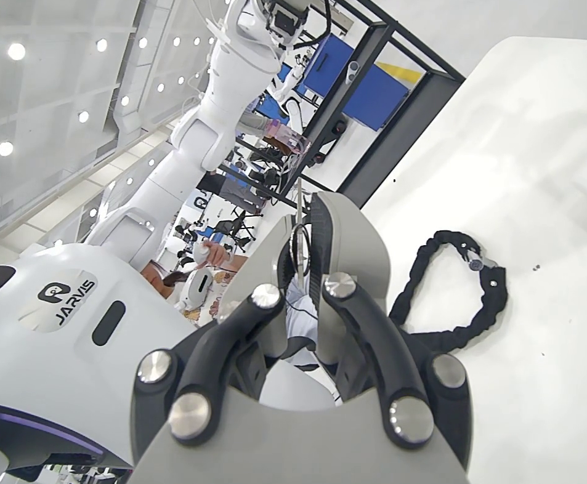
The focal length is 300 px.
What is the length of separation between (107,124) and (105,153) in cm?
50.5

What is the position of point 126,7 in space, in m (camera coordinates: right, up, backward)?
(-2.302, 3.180, -3.702)

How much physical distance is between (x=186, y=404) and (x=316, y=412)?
1.05 inches

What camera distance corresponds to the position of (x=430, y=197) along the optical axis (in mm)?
591

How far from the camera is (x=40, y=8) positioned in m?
2.665

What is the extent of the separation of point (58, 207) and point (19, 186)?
603mm

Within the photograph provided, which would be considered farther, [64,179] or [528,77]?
[64,179]

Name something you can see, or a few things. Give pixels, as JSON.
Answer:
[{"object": "slim metal key", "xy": [300, 192]}]

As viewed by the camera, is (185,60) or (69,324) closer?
(69,324)

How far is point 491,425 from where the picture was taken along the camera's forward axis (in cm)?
33.4

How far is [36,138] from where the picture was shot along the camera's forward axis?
3660 millimetres

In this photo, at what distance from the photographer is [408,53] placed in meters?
1.212

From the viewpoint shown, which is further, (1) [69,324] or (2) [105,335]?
(2) [105,335]

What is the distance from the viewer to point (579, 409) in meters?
0.263

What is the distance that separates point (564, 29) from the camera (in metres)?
1.172

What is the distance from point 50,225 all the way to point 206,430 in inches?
211.05

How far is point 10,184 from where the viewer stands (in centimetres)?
366.0

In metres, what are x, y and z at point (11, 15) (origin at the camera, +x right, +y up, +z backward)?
(-2.647, 2.090, -2.442)
